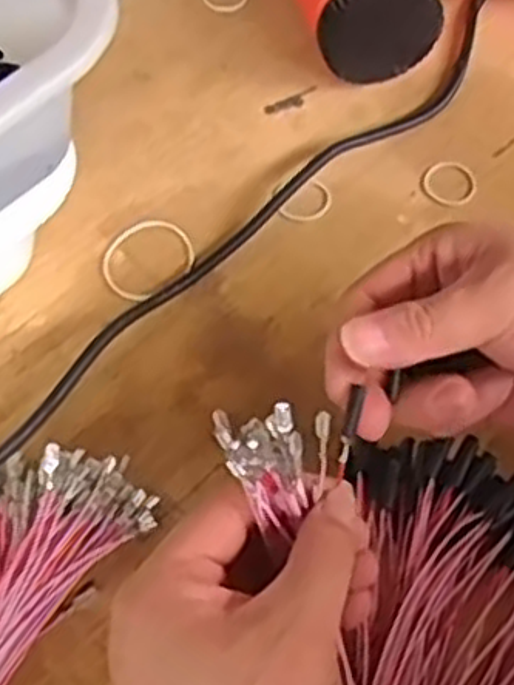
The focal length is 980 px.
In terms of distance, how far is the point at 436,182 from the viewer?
1.701ft

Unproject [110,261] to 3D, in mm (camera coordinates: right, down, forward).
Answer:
(-74, -41, 503)

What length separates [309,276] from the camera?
1.623ft

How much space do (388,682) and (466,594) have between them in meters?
0.049

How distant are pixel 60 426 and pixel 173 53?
0.801 ft

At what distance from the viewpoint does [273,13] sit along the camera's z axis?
23.29 inches

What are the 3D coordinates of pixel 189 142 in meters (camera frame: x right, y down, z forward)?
(-0.037, -0.110, 0.537)

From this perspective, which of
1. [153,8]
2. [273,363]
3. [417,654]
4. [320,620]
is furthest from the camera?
[153,8]

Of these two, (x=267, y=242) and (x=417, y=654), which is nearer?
(x=417, y=654)

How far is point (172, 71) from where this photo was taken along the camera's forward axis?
1.872 feet

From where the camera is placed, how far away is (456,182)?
20.43 inches

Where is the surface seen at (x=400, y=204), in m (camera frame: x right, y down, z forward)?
(0.077, -0.074, 0.517)

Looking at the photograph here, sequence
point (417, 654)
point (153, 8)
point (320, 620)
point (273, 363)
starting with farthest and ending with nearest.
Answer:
point (153, 8) > point (273, 363) > point (417, 654) > point (320, 620)

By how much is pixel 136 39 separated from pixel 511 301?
0.326 m

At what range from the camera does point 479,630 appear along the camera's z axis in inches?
15.93

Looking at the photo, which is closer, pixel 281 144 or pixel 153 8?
pixel 281 144

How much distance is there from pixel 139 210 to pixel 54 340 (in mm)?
86

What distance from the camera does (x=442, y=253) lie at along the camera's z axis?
0.386 metres

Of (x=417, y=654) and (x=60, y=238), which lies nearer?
(x=417, y=654)

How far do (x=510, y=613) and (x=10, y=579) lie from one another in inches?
8.01

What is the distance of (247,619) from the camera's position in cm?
32.1

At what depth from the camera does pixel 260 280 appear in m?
0.493

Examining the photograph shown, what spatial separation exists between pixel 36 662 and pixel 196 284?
188 millimetres
